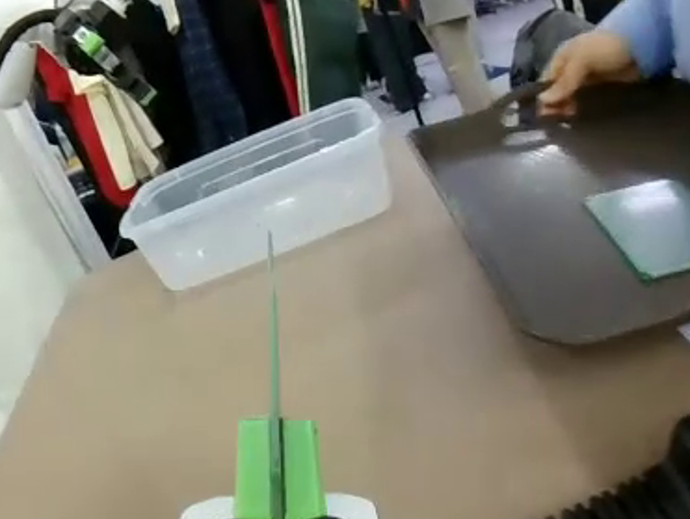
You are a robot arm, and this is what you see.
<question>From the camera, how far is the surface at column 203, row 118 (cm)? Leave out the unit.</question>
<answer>188.0</answer>
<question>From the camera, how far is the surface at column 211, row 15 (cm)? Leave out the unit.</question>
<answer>180.0</answer>
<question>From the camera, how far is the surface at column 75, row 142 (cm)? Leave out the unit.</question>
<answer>207.4</answer>
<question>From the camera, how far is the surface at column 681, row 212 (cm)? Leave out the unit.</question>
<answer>43.7</answer>
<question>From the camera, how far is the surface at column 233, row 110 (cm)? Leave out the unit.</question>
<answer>187.1</answer>
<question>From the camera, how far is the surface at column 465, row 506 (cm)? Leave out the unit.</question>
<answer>36.0</answer>
